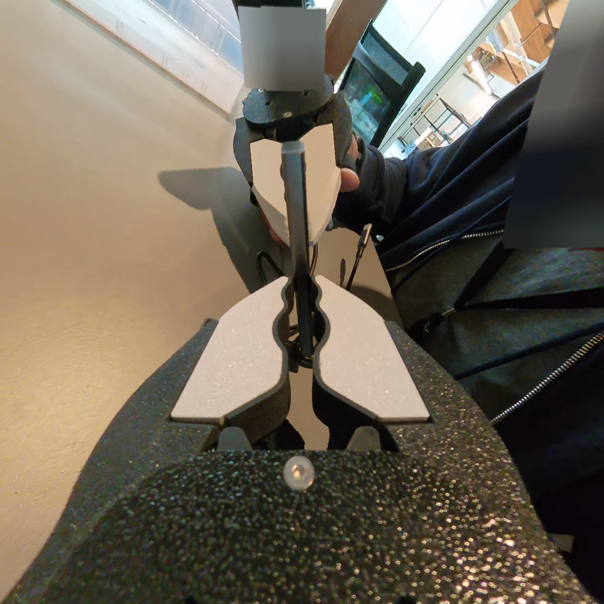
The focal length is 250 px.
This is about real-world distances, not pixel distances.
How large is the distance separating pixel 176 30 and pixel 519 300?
462 millimetres

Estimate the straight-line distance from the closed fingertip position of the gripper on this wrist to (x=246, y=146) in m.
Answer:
0.13

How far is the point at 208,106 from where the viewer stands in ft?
1.10

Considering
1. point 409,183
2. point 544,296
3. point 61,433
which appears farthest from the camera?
point 409,183

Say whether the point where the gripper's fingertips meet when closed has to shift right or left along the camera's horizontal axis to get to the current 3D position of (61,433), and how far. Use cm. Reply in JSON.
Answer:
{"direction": "left", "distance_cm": 9.8}

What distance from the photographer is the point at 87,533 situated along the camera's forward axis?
1.75 inches

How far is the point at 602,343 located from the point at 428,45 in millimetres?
4303

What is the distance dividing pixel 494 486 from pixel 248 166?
0.21m

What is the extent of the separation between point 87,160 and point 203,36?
0.775 ft

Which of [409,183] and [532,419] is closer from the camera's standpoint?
[532,419]

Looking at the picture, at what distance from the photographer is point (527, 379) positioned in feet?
0.72

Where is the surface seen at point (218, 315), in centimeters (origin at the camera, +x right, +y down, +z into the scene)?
(-5.9, 0.9, 17.7)

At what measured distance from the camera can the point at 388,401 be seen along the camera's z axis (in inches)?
2.61

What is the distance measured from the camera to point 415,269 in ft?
1.14

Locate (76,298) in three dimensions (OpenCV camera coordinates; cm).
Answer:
(-11.8, -0.2, 13.2)

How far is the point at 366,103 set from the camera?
100.2cm

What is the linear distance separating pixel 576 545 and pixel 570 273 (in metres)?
0.21

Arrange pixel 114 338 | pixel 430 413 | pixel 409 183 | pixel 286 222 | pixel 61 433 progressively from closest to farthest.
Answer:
pixel 430 413
pixel 61 433
pixel 114 338
pixel 286 222
pixel 409 183

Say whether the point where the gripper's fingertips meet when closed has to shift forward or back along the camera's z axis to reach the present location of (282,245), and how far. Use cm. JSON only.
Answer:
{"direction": "forward", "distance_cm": 12.6}

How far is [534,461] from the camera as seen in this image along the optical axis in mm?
203

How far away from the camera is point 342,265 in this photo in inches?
12.61

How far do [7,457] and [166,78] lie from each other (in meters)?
0.40

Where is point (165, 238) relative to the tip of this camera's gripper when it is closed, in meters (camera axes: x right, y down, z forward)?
(-0.099, -0.035, 0.042)

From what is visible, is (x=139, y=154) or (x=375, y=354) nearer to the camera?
(x=375, y=354)

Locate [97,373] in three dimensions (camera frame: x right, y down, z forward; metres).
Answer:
(-0.098, 0.034, 0.121)

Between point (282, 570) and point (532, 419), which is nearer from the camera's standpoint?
point (282, 570)

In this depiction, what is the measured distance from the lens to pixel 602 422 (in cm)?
17.8
